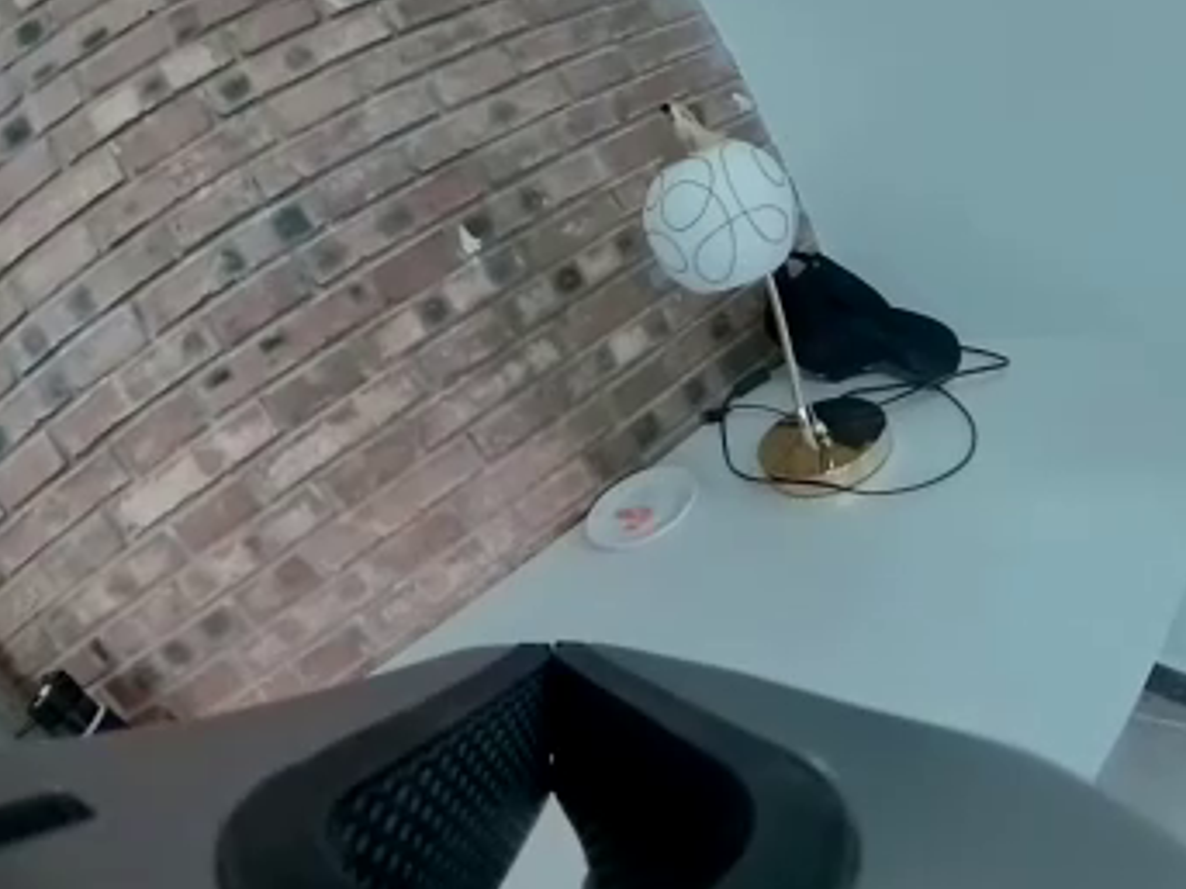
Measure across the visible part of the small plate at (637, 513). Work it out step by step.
Actual span ~ 15.4 cm
Opposite edges: (585, 536), (693, 482)
Apparent span = sqrt((693 - 585)**2 + (536 - 482)**2) = 121 px
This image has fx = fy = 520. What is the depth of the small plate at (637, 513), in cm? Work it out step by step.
Distance = focal length * actual span / apparent span = 520 * 15.4 / 121 = 66.2 cm
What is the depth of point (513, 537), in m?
0.68
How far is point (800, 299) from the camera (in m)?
0.69
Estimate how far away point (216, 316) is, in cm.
53.1
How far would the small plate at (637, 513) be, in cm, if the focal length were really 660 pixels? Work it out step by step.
Distance = focal length * actual span / apparent span = 660 * 15.4 / 121 = 84.0 cm
